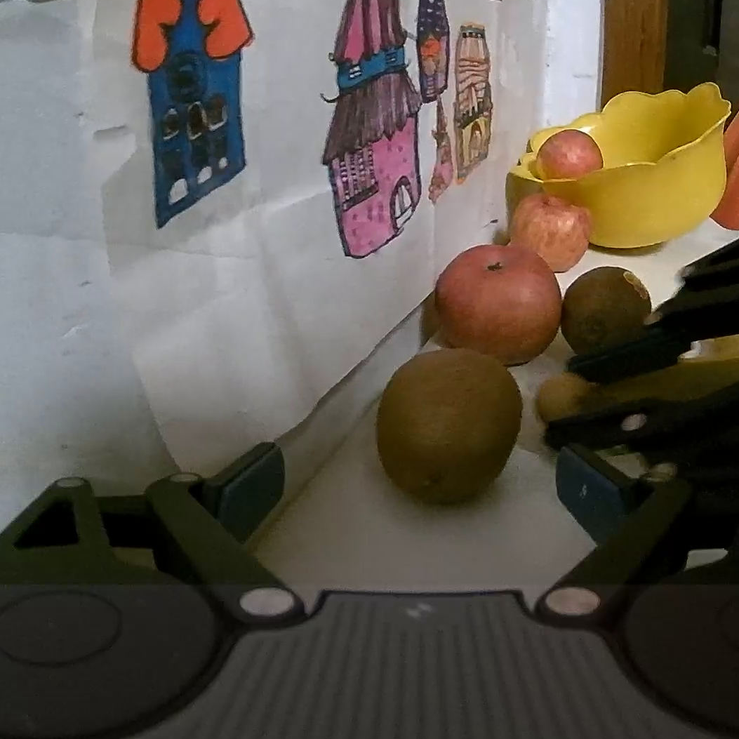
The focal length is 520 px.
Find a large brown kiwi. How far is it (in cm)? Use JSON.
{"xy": [448, 415], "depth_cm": 18.2}
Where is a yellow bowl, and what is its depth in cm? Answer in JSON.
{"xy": [662, 181], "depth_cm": 36.1}
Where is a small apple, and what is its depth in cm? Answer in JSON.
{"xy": [569, 156], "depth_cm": 42.7}
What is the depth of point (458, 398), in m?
0.19
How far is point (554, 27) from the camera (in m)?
0.54
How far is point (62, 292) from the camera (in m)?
0.09
